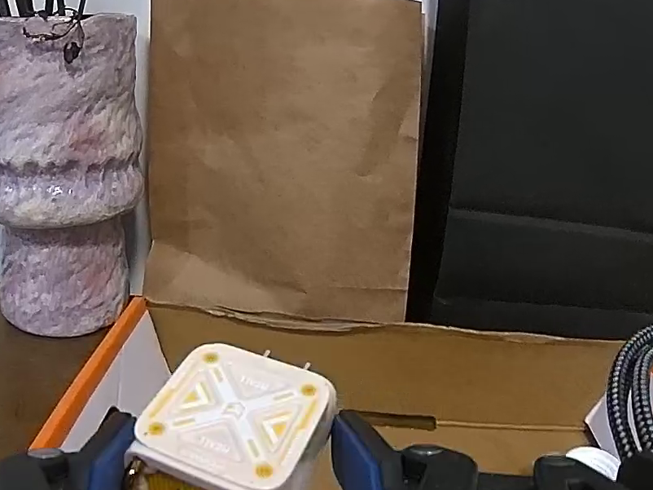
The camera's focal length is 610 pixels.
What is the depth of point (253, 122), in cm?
43.7
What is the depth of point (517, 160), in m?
0.37
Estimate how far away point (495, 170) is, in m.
0.38
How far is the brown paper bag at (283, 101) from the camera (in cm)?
46.9
